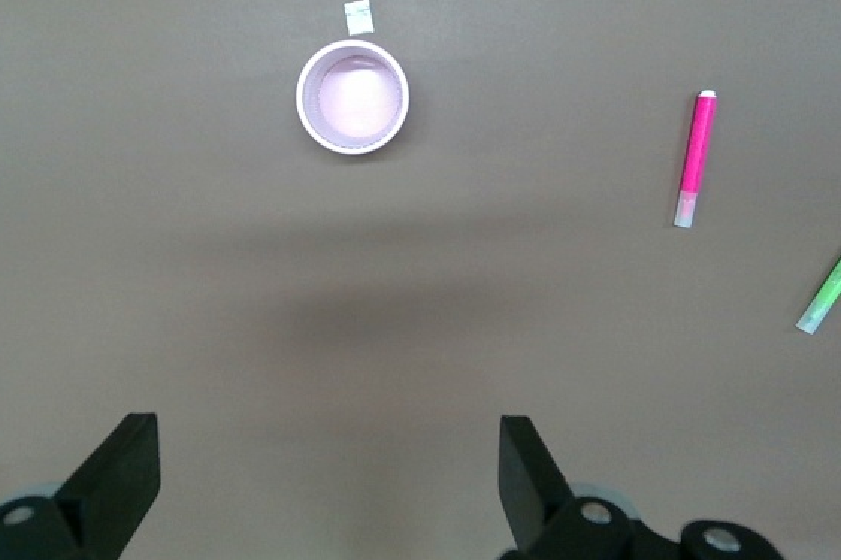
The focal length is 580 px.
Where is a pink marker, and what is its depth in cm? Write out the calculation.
Position in the image: (695, 159)
Opposite edges: (681, 228), (708, 90)
Size in pixels = √((708 - 681)² + (228 - 90)²) = 141 px
Actual size ≈ 13.3 cm
Depth = focal length × actual size / size in pixels = 580 × 13.3 / 141 = 54.7 cm
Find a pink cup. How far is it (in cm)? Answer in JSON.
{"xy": [353, 97], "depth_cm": 54.0}
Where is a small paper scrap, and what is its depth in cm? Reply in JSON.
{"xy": [359, 17], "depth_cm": 53.4}
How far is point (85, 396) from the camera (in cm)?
62.5
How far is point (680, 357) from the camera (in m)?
0.60
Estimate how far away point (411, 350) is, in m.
0.60
